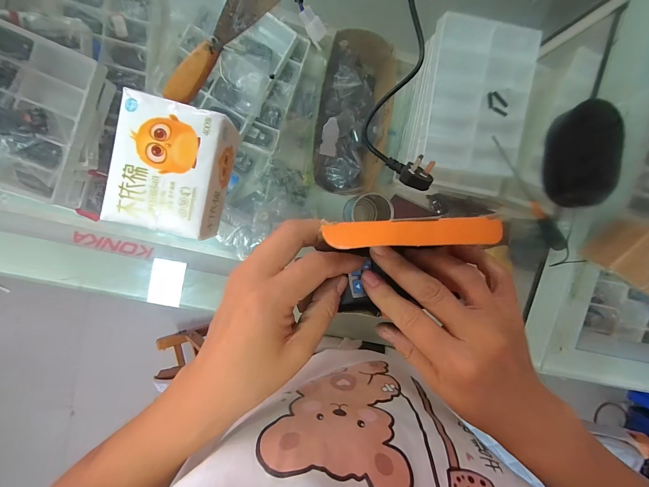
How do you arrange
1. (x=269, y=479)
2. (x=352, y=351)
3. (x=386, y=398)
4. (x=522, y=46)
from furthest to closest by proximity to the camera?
(x=522, y=46) → (x=352, y=351) → (x=386, y=398) → (x=269, y=479)

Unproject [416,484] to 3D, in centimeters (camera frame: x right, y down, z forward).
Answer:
(5.2, 13.7, 15.5)

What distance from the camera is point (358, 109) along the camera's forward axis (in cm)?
57.5

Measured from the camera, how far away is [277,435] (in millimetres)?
166

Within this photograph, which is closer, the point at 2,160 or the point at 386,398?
the point at 386,398

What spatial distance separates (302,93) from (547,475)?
64.3 centimetres

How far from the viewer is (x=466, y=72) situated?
0.467 meters

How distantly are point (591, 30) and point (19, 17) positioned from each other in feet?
3.026

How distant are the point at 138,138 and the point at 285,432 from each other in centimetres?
24.6

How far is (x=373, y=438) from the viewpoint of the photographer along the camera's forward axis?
0.172 metres

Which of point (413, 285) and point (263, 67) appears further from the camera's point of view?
point (263, 67)

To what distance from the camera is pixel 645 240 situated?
324 millimetres

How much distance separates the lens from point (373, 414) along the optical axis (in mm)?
190

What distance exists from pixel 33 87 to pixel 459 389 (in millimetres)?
686

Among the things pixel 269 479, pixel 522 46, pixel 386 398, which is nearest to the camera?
pixel 269 479

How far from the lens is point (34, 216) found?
614mm

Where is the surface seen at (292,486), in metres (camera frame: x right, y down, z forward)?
(-0.017, 0.127, 0.143)

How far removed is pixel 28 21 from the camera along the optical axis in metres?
0.424

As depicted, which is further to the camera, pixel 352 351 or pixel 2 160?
pixel 2 160

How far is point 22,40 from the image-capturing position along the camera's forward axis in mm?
413

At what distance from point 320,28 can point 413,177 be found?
0.617 ft

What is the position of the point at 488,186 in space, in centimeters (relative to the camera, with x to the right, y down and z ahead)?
(30.5, -10.6, 50.9)

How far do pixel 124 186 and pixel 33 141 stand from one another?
0.360m
